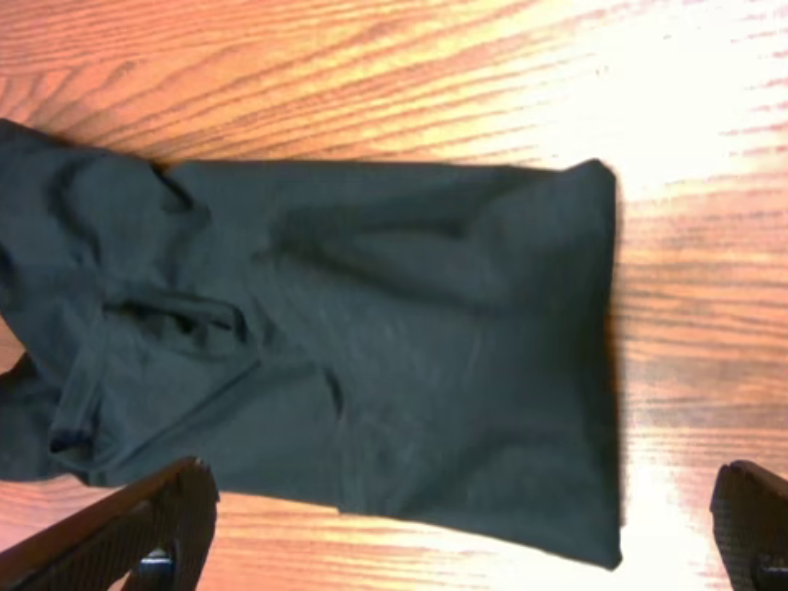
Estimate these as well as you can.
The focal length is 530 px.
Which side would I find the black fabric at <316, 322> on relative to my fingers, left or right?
Left.
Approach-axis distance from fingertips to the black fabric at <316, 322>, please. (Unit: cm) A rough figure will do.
Around 19 centimeters.
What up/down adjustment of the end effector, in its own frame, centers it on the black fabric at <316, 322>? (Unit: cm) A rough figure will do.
Down 7 centimeters.
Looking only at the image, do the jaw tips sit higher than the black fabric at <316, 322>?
No.
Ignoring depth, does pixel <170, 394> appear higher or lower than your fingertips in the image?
Higher.
